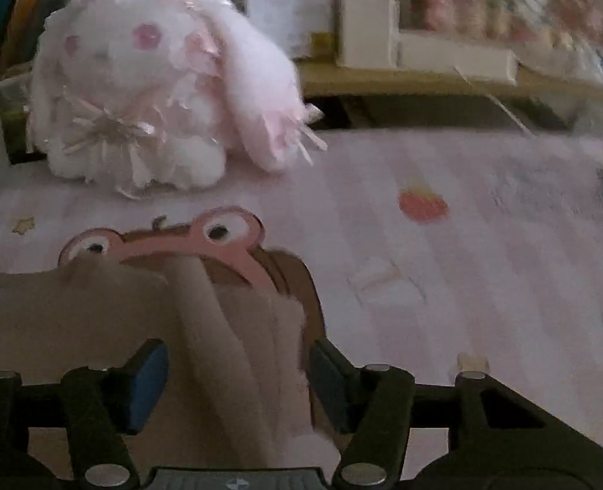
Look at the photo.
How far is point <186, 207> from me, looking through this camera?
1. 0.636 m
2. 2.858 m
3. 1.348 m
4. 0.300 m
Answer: 4. 0.300 m
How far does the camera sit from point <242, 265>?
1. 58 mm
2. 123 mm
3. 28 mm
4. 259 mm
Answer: 4. 259 mm
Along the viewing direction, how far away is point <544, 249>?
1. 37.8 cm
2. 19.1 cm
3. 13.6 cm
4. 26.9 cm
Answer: 4. 26.9 cm
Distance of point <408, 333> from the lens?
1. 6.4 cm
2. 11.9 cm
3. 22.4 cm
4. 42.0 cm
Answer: 3. 22.4 cm
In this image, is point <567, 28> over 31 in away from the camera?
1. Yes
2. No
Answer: 2. No
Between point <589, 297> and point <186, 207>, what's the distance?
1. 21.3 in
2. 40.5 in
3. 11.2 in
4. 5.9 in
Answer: 3. 11.2 in
